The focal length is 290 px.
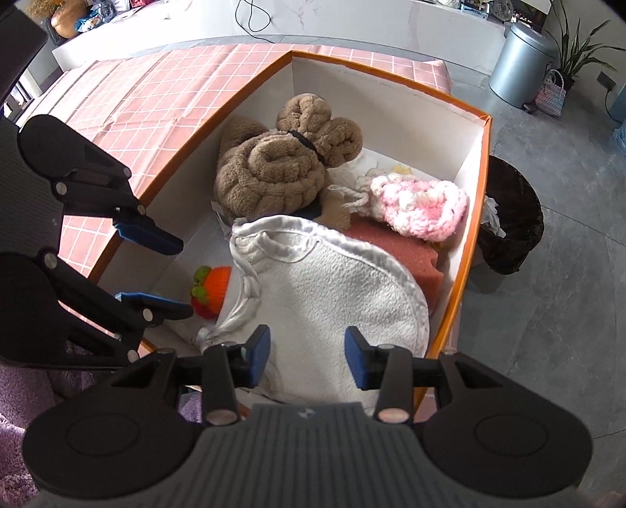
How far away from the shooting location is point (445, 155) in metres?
0.283

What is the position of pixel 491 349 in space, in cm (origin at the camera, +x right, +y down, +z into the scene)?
(48.7, 23.1, 64.8)

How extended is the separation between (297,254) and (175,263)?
4.95 inches

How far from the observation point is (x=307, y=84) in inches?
11.04

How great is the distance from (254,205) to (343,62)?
0.583 feet

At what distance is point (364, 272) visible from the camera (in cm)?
16.5

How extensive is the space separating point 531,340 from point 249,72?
953mm

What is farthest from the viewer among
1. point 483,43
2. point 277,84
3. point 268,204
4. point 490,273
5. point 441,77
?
point 483,43

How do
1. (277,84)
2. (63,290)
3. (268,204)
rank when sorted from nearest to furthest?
(63,290) < (268,204) < (277,84)

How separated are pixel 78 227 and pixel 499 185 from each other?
32.78 inches

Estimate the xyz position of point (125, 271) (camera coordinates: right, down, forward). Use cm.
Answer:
(-13.8, 0.6, 19.0)

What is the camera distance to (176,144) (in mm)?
356

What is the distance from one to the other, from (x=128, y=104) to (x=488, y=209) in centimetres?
82.6

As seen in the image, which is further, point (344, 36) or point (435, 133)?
point (344, 36)

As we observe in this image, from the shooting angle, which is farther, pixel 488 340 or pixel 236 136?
pixel 488 340

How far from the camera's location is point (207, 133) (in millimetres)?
212

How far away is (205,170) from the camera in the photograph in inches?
9.08

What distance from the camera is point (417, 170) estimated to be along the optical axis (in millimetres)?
324

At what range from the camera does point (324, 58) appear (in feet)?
0.795

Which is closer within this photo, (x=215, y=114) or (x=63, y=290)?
(x=63, y=290)

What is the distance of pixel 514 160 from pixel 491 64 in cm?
63.8

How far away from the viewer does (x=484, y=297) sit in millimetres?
697

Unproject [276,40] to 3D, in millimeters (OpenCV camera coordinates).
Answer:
(-169, -1183, 1213)
